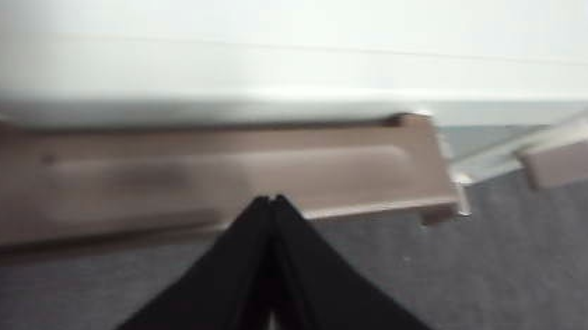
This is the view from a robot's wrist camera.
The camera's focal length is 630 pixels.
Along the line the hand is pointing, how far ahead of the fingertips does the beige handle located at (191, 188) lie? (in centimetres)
1.8 centimetres
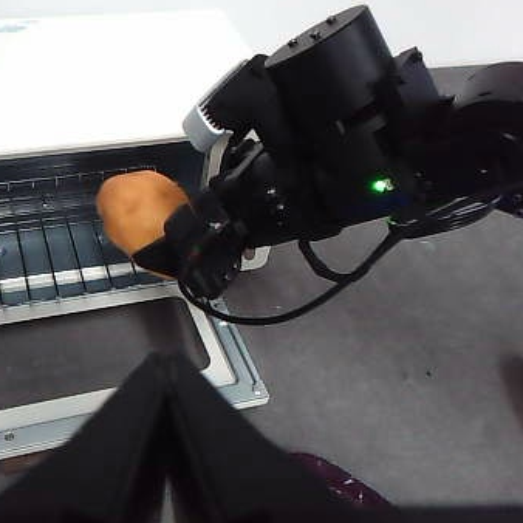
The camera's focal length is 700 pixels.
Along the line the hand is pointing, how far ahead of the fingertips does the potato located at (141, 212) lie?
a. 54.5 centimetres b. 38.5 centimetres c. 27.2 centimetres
b
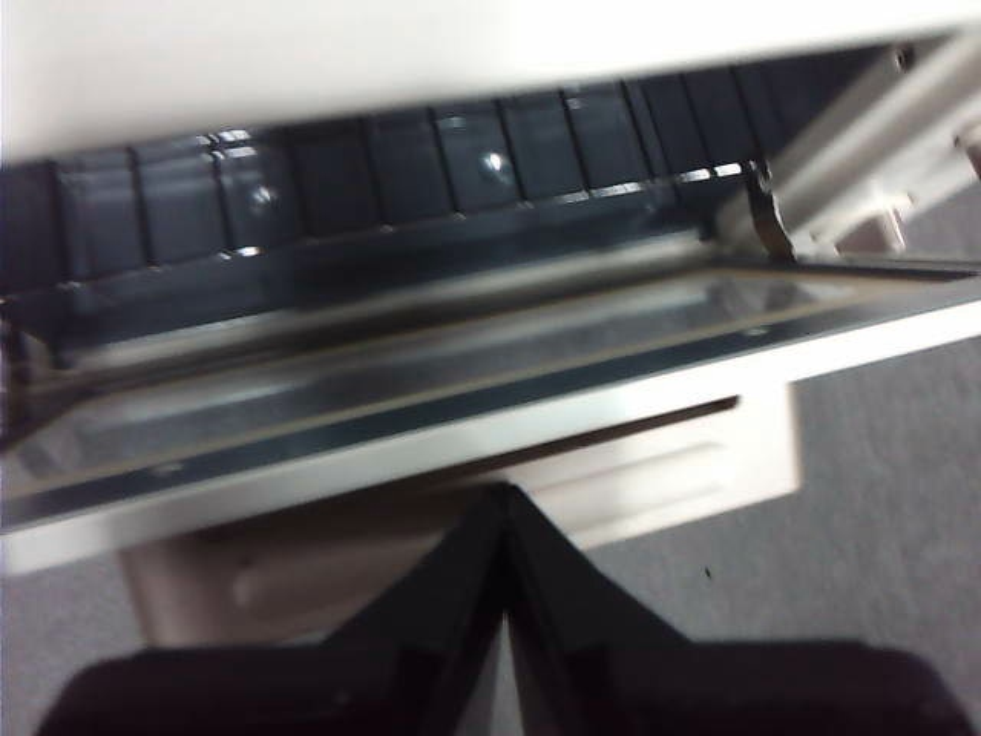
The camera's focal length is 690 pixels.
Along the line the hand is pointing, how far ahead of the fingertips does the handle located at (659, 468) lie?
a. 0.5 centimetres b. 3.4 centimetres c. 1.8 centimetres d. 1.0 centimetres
b
